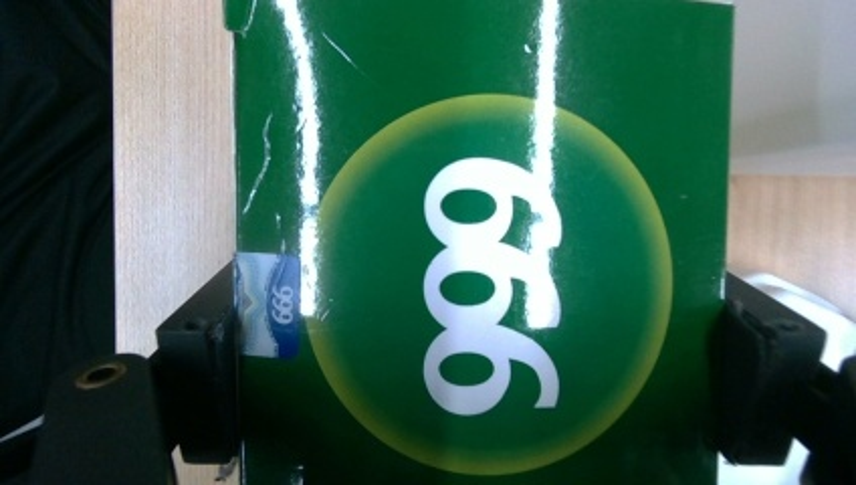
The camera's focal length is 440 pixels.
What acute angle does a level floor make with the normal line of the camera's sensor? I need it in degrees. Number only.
84
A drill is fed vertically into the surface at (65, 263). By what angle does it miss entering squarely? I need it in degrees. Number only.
9
